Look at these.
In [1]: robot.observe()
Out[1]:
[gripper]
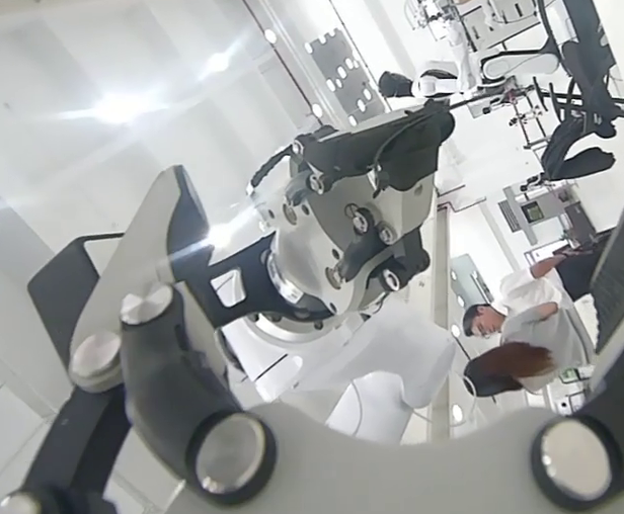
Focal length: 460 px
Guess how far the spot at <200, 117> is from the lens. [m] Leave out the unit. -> 5.91
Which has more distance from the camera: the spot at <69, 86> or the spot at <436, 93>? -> spot at <69, 86>
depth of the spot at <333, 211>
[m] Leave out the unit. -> 0.21
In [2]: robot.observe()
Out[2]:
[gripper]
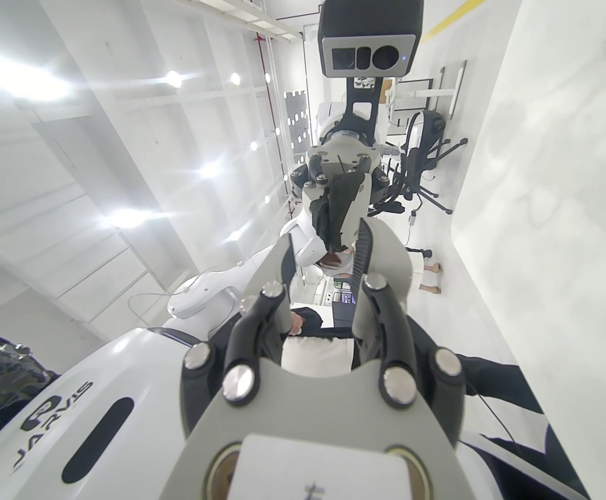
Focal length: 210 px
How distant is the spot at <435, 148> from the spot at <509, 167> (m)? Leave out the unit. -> 2.54
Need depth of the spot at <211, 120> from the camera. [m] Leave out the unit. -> 4.16
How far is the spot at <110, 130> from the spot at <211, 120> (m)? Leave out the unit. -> 1.62
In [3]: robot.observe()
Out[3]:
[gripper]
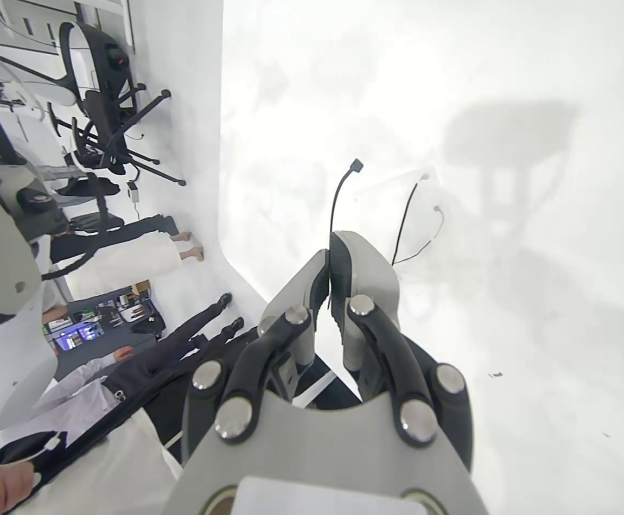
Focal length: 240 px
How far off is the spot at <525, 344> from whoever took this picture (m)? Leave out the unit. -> 0.19
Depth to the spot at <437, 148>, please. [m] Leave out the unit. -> 0.19
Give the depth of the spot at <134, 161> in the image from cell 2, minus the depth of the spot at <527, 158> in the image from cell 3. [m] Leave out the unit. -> 3.03
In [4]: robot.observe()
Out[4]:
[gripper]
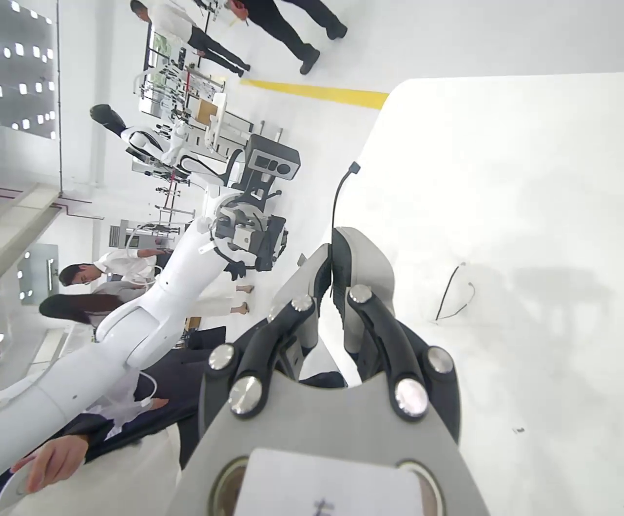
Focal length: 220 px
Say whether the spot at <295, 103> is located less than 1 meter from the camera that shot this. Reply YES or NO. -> NO
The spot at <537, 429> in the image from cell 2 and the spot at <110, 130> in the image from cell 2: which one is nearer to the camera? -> spot at <537, 429> in the image from cell 2
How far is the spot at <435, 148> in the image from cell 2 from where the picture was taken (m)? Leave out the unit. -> 2.42
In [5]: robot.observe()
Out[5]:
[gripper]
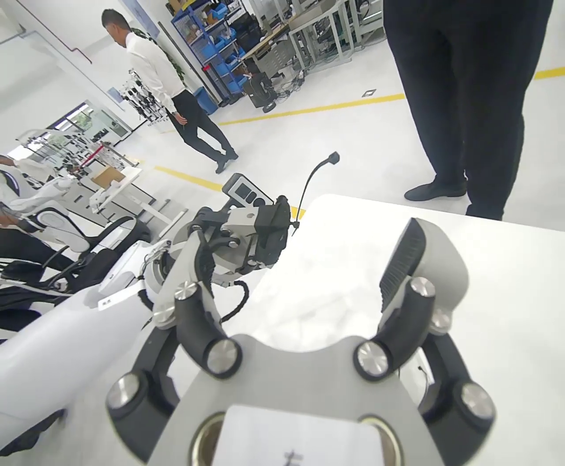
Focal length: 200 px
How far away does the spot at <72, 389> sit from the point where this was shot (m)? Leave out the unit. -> 0.18
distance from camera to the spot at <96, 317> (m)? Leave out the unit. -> 0.18
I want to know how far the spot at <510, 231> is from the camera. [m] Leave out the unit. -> 0.33
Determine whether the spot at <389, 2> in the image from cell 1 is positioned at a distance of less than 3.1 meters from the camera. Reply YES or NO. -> NO
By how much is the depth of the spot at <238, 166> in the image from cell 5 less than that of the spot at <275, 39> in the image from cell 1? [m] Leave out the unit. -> 3.58
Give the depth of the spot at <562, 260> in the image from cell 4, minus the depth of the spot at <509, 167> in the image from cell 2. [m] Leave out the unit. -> -0.05
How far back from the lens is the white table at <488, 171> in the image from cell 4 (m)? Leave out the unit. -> 0.31
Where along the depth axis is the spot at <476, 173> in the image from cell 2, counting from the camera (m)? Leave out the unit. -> 0.38
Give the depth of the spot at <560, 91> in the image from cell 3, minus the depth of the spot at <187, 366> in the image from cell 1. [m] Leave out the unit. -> 0.05
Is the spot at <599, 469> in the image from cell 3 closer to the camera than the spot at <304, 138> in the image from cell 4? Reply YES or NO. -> YES
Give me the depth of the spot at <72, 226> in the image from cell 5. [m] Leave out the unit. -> 2.04
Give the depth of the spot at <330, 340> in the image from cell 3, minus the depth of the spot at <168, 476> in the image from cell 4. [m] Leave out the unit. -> -0.20
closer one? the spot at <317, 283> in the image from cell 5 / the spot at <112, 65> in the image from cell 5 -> spot at <317, 283> in the image from cell 5
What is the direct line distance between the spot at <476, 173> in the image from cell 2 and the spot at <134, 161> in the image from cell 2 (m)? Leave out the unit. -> 4.30
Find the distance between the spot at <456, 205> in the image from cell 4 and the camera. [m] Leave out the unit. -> 0.34
